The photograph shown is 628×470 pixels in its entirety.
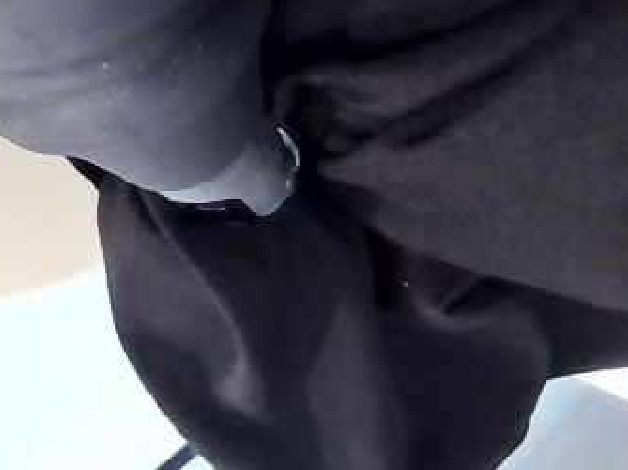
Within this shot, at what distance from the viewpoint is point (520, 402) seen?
12.1 cm

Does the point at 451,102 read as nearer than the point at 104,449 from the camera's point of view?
Yes

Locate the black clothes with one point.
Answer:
[378,341]

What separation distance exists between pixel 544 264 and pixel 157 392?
0.069 meters

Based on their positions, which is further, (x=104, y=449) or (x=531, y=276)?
(x=104, y=449)

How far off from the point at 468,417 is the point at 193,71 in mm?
82

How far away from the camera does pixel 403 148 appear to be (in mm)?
88

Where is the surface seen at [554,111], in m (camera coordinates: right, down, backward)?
(0.030, -0.016, -0.081)

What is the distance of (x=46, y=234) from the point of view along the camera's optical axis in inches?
11.78

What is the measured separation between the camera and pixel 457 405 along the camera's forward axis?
11.5cm

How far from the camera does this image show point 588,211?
0.271 feet

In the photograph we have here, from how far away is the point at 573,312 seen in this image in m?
0.125

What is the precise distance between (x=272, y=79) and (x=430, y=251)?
1.56 inches

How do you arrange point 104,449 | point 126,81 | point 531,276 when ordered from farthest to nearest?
point 104,449
point 531,276
point 126,81

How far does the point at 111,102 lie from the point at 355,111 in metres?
0.038

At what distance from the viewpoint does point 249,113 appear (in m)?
0.085

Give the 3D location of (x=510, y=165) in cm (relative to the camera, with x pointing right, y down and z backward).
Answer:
(2.6, -1.0, -8.4)

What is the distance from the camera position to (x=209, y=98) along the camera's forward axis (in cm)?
7.7
